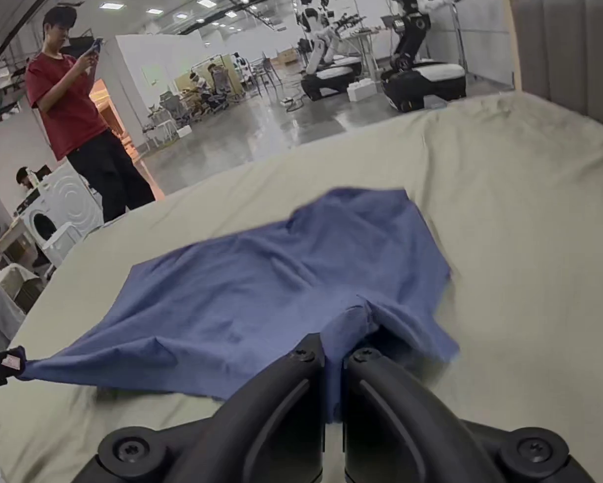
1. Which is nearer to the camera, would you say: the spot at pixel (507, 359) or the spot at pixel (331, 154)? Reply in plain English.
The spot at pixel (507, 359) is closer to the camera.
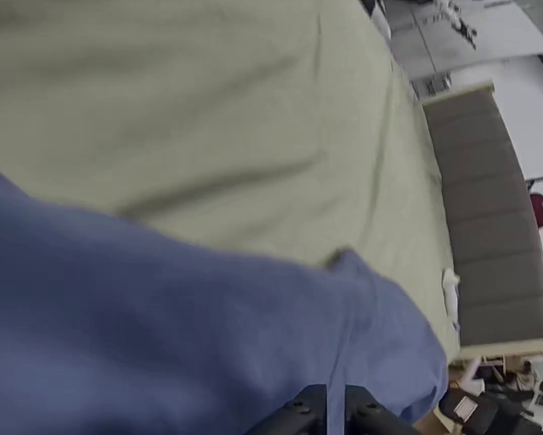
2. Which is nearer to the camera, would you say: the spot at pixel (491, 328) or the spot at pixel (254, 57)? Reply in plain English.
The spot at pixel (254, 57) is closer to the camera.
